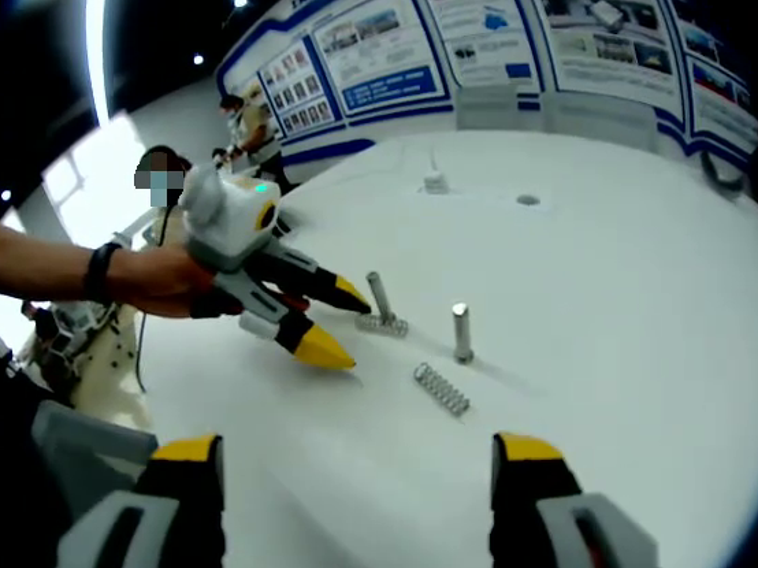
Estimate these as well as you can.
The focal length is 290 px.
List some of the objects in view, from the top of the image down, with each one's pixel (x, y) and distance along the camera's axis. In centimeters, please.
- blue white poster board: [300, 101], 261.0 cm
- gray plastic chair: [482, 107], 141.5 cm
- silver metal pin: [374, 281], 25.5 cm
- metal spring: [398, 327], 27.6 cm
- silver metal pin: [463, 351], 21.8 cm
- metal spring: [433, 382], 21.4 cm

